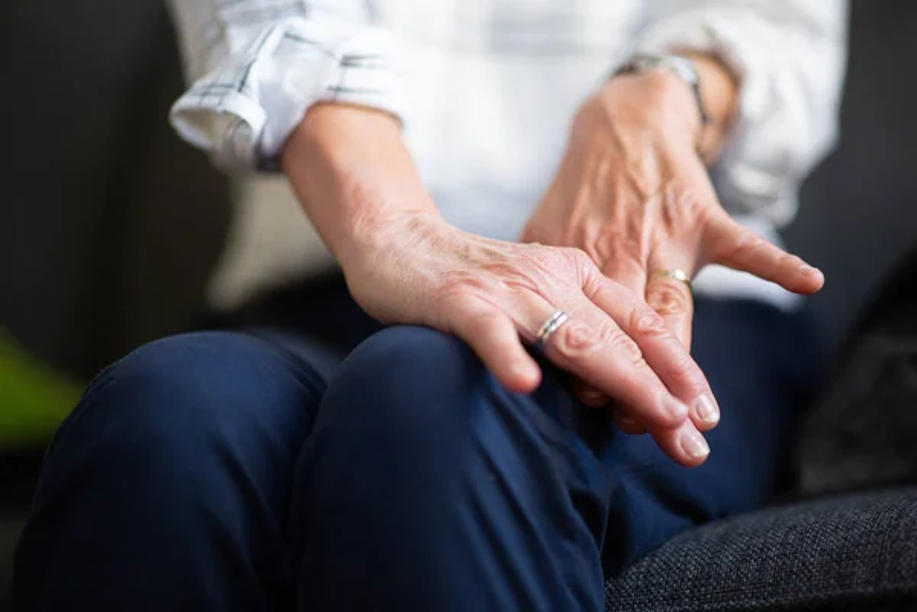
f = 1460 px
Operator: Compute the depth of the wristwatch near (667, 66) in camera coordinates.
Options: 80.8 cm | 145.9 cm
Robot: 80.8 cm
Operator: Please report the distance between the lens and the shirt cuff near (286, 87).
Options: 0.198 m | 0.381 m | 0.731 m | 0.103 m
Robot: 0.731 m
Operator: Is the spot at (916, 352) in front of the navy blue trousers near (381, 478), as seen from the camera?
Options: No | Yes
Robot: No
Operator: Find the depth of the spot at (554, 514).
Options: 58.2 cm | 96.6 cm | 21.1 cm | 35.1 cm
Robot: 58.2 cm
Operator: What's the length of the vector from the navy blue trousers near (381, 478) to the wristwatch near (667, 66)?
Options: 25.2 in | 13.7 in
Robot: 13.7 in
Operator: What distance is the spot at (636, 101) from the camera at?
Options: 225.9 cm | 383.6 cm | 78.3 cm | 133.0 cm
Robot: 78.3 cm
